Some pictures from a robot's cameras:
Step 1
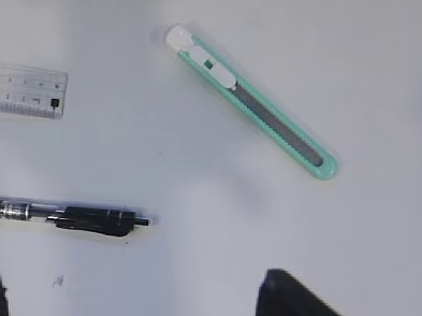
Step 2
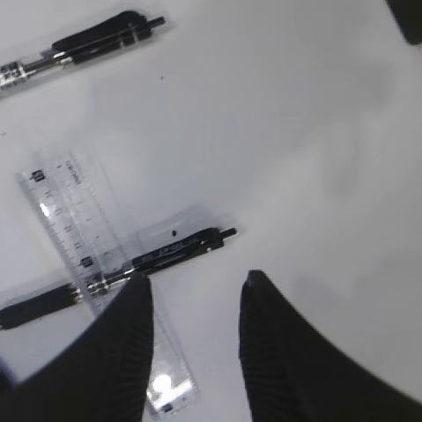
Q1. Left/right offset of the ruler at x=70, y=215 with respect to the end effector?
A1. 6.0cm to the left

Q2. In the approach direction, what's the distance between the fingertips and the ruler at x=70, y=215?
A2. 9.3cm

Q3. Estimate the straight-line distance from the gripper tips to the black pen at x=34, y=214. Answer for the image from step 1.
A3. 21.4cm

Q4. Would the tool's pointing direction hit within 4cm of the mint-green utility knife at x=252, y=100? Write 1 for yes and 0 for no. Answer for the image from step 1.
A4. 0

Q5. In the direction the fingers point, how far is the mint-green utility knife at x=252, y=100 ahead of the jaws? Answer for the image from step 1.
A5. 20.0cm

